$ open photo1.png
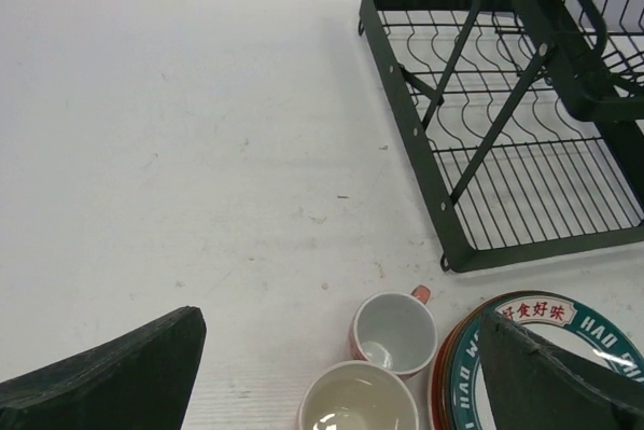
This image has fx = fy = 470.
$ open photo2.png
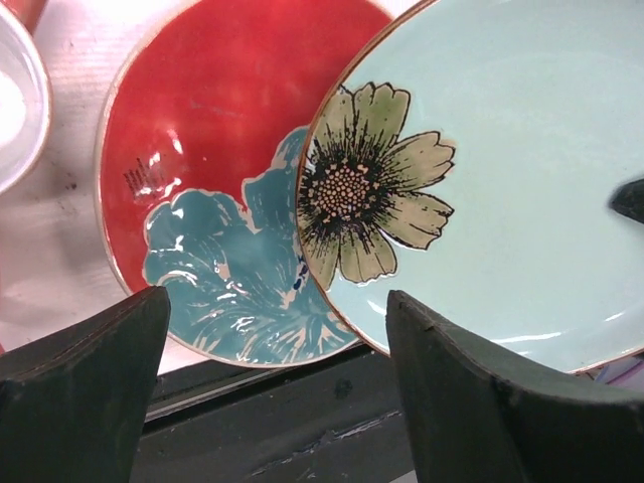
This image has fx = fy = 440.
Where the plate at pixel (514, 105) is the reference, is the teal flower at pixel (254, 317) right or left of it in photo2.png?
left

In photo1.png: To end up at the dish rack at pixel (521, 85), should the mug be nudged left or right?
right

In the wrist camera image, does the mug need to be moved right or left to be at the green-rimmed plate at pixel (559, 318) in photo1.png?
right

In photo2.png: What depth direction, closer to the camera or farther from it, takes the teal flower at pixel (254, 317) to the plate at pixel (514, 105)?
closer

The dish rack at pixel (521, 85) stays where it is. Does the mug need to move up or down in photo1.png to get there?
up

